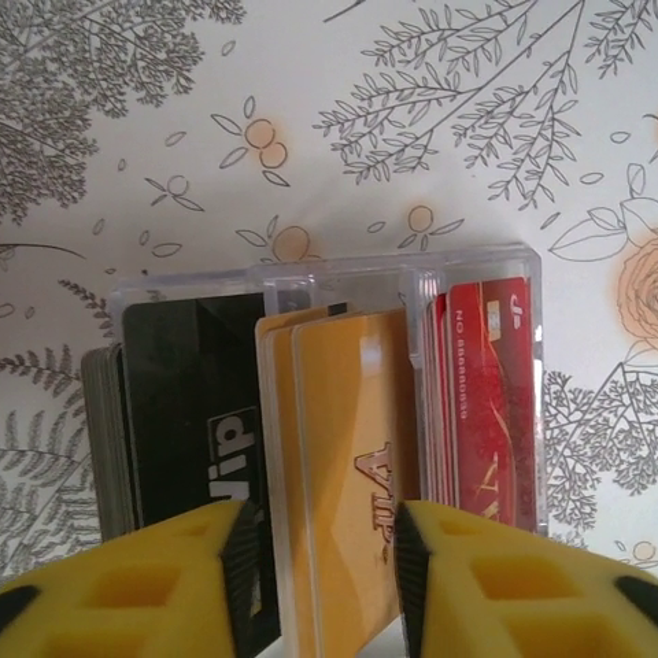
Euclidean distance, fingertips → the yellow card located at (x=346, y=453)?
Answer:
37 mm away.
